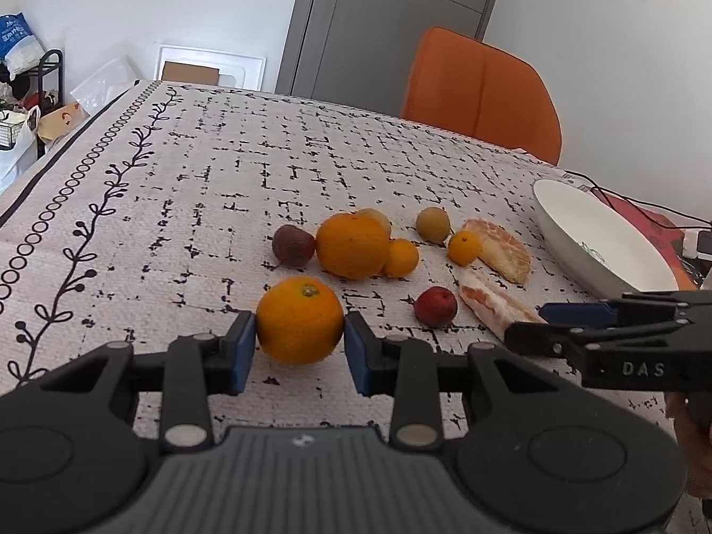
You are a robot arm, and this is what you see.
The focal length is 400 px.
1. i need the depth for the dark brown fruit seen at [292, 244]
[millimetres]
221 millimetres
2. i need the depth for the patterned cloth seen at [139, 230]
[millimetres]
221 millimetres
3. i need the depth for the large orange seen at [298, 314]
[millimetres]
144 millimetres
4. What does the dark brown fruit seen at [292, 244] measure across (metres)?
0.025 metres
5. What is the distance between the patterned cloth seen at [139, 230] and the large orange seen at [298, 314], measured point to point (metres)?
0.127 metres
